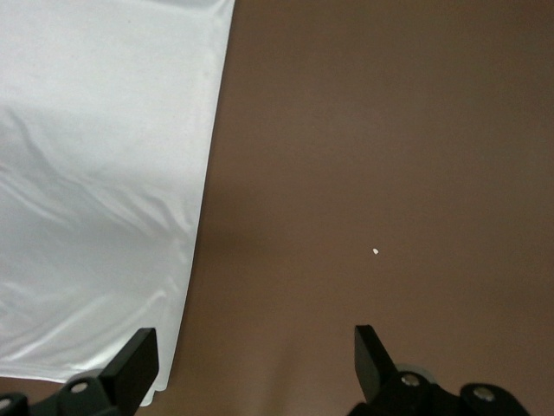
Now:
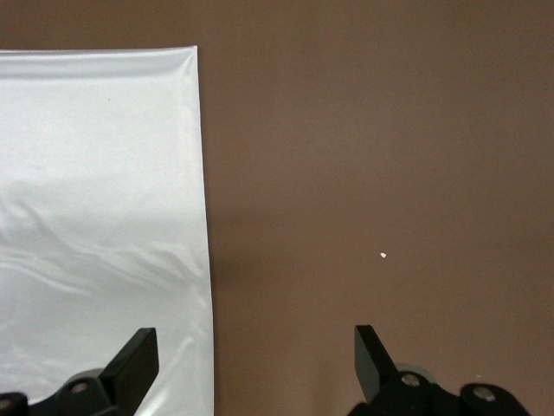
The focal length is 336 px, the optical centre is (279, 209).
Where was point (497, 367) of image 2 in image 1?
[456, 383]
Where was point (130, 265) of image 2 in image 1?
[115, 204]
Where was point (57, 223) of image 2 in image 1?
[46, 141]
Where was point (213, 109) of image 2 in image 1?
[239, 60]
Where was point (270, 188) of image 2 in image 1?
[279, 157]
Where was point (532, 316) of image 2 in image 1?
[503, 342]
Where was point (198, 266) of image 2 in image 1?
[187, 221]
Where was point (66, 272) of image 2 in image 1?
[45, 196]
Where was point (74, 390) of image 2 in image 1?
on the gripper
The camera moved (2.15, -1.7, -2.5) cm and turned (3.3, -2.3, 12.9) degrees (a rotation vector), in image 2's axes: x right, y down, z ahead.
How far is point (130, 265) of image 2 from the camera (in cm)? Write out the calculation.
Same point in image 1: (115, 204)
Lens distortion: small
Corrected for the turn = (115, 204) rotated by (-3.3, 2.3, -12.9) degrees = (136, 258)
Disparity in y = 258 - 265 = -7 px, too small to triangulate
Depth ≈ 56.9 cm
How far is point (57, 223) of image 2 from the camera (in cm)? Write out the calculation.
Same point in image 1: (46, 141)
Lens distortion: small
Corrected for the turn = (46, 141) rotated by (-3.3, 2.3, -12.9) degrees = (60, 213)
Disparity in y = 213 - 223 = -10 px
Pixels from centre = 213 - 209 = 4 px
Depth = (focal length * move down - pixels from centre * move ahead) / disparity = (336 * (-1.7) - 4 * (-2.5)) / (-10) = (-571.2 - (-10)) / (-10) = -561.2 / (-10) = 56.1 cm
